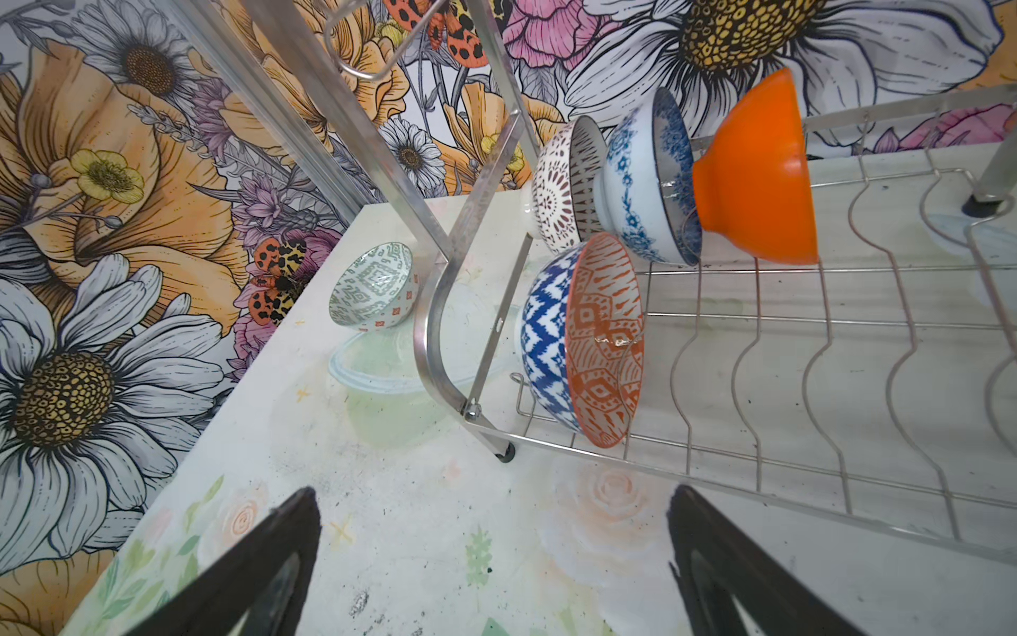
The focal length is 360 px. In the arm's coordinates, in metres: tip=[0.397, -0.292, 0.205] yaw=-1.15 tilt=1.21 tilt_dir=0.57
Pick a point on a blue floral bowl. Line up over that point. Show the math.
Blue floral bowl: at (644, 197)
Where the gripper would land: (601, 584)
Gap right in the picture ≈ 0.080 m
Gap up in the picture ≈ 0.167 m
Picture right, in the arm's axes = (cos(yaw), sin(yaw)) = (cos(-1.15), sin(-1.15)) = (0.408, -0.913)
Picture up, in the arm's axes = (-sin(yaw), cos(yaw)) = (0.913, 0.408)
Move = gap right · picture right + gap up · picture up = 0.080 · (0.408, -0.913) + 0.167 · (0.913, 0.408) = (0.185, -0.005) m
Target = tip + move = (0.397, -0.292) + (0.185, -0.005) = (0.582, -0.297) m
Distance to move = √(0.185² + (-0.005)²) = 0.185 m
Lined up already (within 0.02 m)? 0.185 ≥ 0.02, so no
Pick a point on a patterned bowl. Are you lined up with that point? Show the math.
Patterned bowl: at (362, 303)
Where the gripper would land: (601, 584)
Gap right in the picture ≈ -0.248 m
Gap up in the picture ≈ 0.286 m
Picture right, in the arm's axes = (cos(yaw), sin(yaw)) = (cos(-1.15), sin(-1.15)) = (0.408, -0.913)
Picture up, in the arm's axes = (-sin(yaw), cos(yaw)) = (0.913, 0.408)
Move = gap right · picture right + gap up · picture up = -0.248 · (0.408, -0.913) + 0.286 · (0.913, 0.408) = (0.160, 0.343) m
Target = tip + move = (0.397, -0.292) + (0.160, 0.343) = (0.557, 0.051) m
Distance to move = √(0.160² + 0.343²) = 0.378 m
Lined up (within 0.02 m)? 0.378 ≥ 0.02, so no
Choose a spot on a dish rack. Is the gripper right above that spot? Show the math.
Dish rack: at (842, 334)
Where the gripper would land: (601, 584)
Gap right in the picture ≈ 0.193 m
Gap up in the picture ≈ 0.124 m
Picture right, in the arm's axes = (cos(yaw), sin(yaw)) = (cos(-1.15), sin(-1.15)) = (0.408, -0.913)
Picture up, in the arm's axes = (-sin(yaw), cos(yaw)) = (0.913, 0.408)
Move = gap right · picture right + gap up · picture up = 0.193 · (0.408, -0.913) + 0.124 · (0.913, 0.408) = (0.192, -0.126) m
Target = tip + move = (0.397, -0.292) + (0.192, -0.126) = (0.589, -0.418) m
Distance to move = √(0.192² + (-0.126)²) = 0.230 m
Lined up (within 0.02 m)? 0.230 ≥ 0.02, so no
